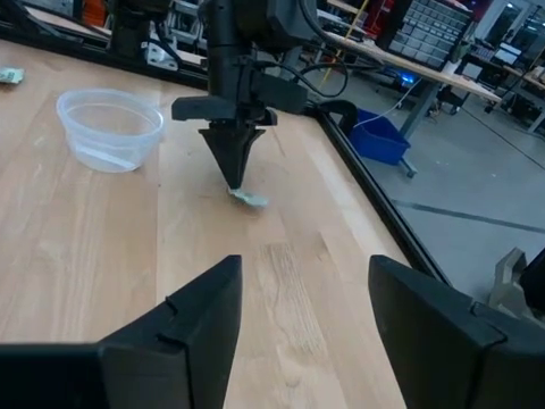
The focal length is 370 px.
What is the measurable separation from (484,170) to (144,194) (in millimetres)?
4075

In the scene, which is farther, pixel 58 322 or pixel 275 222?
pixel 275 222

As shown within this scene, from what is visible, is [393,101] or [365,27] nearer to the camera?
[365,27]

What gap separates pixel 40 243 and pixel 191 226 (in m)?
0.131

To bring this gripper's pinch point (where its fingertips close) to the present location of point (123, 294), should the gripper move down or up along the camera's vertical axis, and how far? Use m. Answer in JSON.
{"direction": "down", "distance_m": 0.050}

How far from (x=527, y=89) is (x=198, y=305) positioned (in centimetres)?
639.5

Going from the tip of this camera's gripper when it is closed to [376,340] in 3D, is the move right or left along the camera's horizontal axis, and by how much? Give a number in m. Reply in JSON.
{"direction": "right", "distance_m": 0.087}

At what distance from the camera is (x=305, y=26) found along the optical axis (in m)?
0.369

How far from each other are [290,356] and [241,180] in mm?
206

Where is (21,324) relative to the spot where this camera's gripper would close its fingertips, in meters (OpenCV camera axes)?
(-0.176, 0.060, 0.128)

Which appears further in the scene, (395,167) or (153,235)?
(395,167)

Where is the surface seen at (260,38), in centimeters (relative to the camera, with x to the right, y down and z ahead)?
(-1.2, -16.3, 35.9)

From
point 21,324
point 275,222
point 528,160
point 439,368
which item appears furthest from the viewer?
point 528,160

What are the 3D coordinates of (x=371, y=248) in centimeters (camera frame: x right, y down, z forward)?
(12.2, 5.4, 45.1)

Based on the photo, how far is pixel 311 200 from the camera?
0.489 metres

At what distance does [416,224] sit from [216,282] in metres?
2.474

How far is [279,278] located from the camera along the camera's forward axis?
35.6 cm

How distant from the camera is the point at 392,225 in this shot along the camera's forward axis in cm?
49.7

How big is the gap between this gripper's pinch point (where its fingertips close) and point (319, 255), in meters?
0.301

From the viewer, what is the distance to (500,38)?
5015 millimetres

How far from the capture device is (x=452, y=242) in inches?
92.60

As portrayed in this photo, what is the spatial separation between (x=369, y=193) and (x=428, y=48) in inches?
95.70

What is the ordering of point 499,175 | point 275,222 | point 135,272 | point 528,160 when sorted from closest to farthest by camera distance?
point 135,272
point 275,222
point 499,175
point 528,160

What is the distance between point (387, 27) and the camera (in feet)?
7.957

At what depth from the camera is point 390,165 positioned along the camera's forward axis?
2978 mm

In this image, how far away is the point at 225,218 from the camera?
397 millimetres

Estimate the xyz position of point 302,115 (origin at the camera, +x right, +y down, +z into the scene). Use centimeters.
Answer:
(6.0, -17.7, 73.0)
